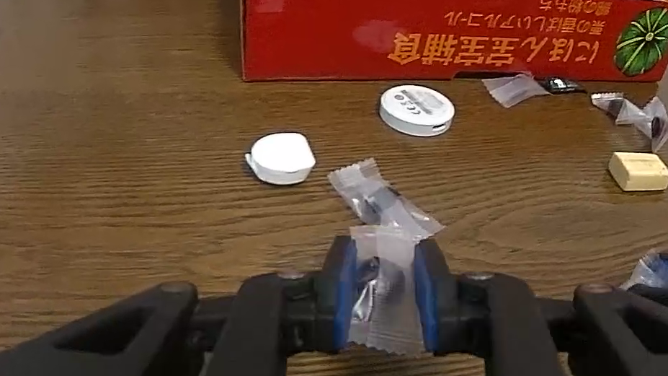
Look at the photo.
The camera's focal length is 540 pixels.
With the yellow block near (640,172) as the goal, is the required motion of the small white case near (282,157) to the left or to the right in the image?
Right.
Compared with the yellow block near (640,172), which side is the red cardboard box near (464,29) on in the image, left or right?
Left.
In the image, going from the yellow block near (640,172) to the red cardboard box near (464,29), is the direction up or down?
Up.
From what you can see, is the white round disc too wide to fit between fingers opened to 100 mm? (yes/no)
No.
Keeping the yellow block near (640,172) where it is, which way must the white round disc be moved to reach it, right or left?
Right.
Is the width of the small white case near (282,157) under 50 mm? (yes/no)
Yes.
Does the red cardboard box near (464,29) need to move down or up in the image so that it reaches the small white case near (282,157)?
Down.
